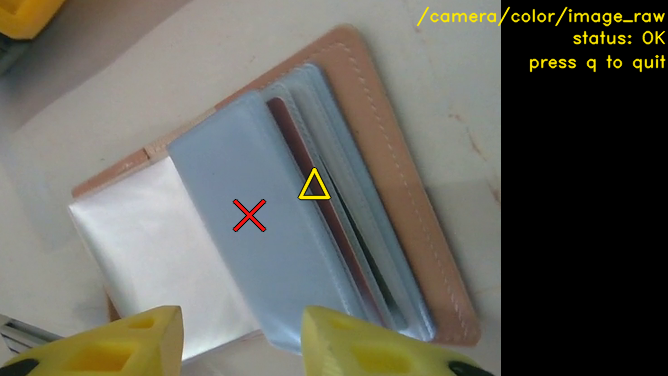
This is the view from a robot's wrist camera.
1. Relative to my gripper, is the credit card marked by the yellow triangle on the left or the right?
Hmm, right.
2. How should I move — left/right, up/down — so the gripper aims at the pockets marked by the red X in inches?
That's 0.1 in right and 0.6 in up.
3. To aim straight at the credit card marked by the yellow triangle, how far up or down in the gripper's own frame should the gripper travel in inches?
That's 1.1 in up, gripper frame.
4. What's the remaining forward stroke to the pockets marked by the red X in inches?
Approx. 1.3 in.
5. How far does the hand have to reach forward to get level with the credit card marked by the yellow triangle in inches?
1.1 in forward.
